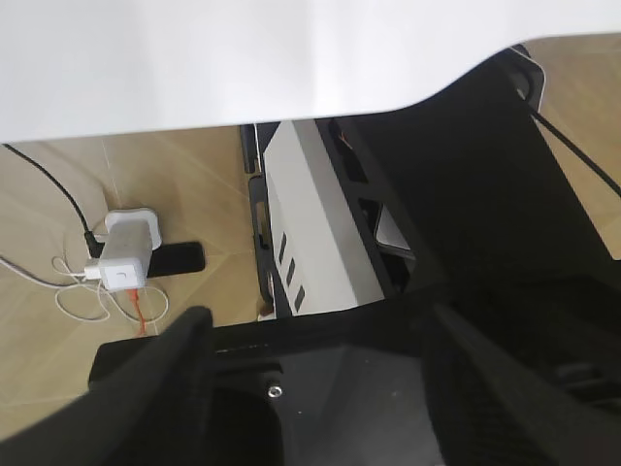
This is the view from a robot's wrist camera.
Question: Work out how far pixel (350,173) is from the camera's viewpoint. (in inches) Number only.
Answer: 26.2

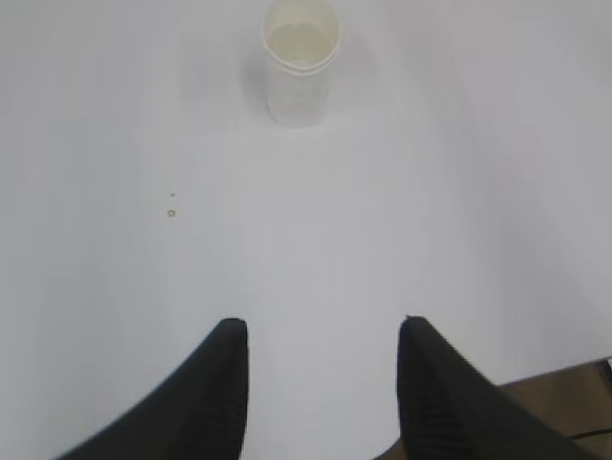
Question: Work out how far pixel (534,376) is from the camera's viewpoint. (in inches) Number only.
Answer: 15.3

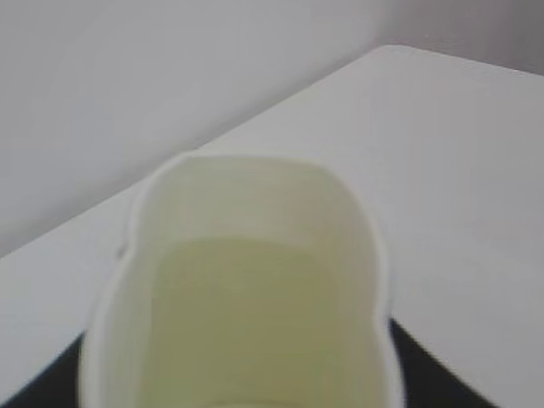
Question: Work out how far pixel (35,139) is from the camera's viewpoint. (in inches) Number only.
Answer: 16.7

